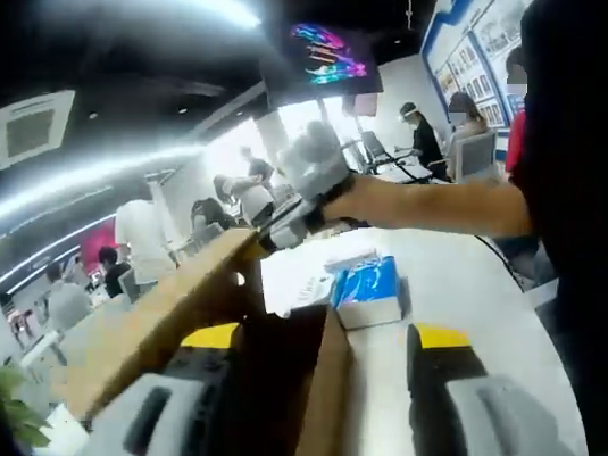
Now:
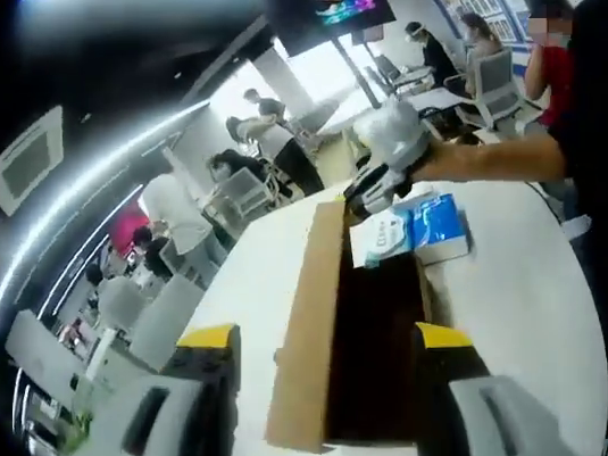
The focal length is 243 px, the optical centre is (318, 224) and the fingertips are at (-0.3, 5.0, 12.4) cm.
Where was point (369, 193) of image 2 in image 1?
[278, 223]
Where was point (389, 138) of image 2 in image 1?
[299, 158]
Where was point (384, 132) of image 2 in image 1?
[294, 151]
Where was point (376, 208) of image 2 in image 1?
[283, 240]
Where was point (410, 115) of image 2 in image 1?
[325, 137]
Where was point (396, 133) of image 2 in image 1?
[306, 153]
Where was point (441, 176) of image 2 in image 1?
[364, 215]
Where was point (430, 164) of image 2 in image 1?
[347, 195]
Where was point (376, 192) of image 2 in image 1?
[284, 222]
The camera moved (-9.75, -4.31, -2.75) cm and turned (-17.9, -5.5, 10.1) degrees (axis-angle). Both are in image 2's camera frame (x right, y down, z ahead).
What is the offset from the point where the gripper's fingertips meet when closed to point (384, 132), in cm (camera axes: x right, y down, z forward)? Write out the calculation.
In image 1: (294, 151)
Lens distortion: too large to triangulate
Depth ≈ 25.1 cm
Right of the camera ≈ 7.4 cm
Down from the camera ≈ -10.3 cm
From the fingertips = (right, down, depth) - fingertips = (7.4, -10.3, 25.1) - (-0.3, 5.0, 12.4) = (7.7, -15.3, 12.7) cm
Would closing now pinch that exact spot? no
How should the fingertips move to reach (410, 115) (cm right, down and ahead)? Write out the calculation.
In image 1: (325, 137)
Lens distortion: too large to triangulate
Depth ≈ 23.5 cm
Right of the camera ≈ 10.2 cm
Down from the camera ≈ -12.0 cm
From the fingertips = (right, down, depth) - fingertips = (10.2, -12.0, 23.5) - (-0.3, 5.0, 12.4) = (10.5, -17.0, 11.1) cm
Would closing now pinch that exact spot? no
